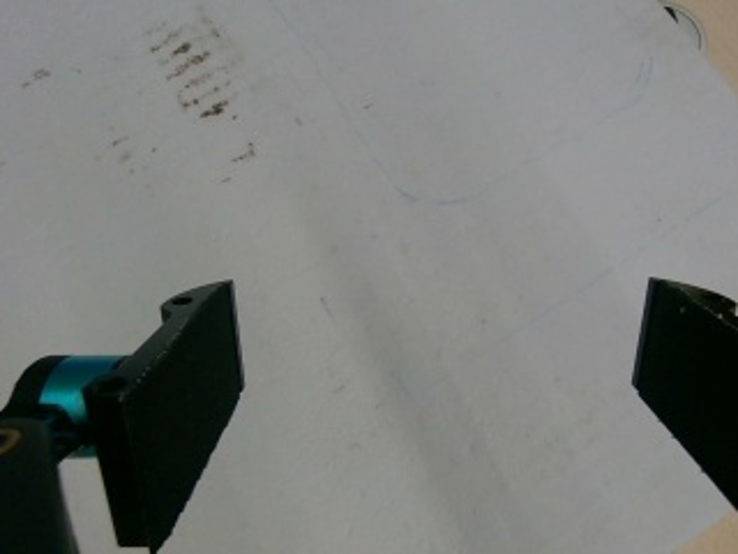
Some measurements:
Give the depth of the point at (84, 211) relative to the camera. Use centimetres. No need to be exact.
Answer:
27 centimetres
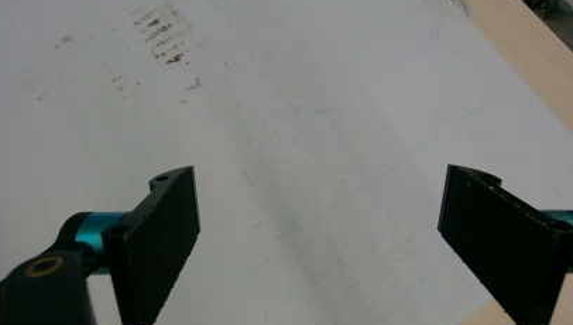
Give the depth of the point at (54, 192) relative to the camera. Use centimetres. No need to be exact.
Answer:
24 centimetres
